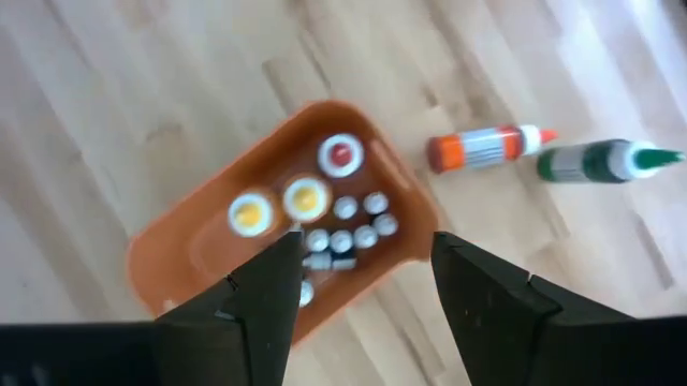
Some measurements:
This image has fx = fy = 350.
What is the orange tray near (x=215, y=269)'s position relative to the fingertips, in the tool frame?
left: 126 millimeters, down: 121 millimeters and forward: 175 millimeters
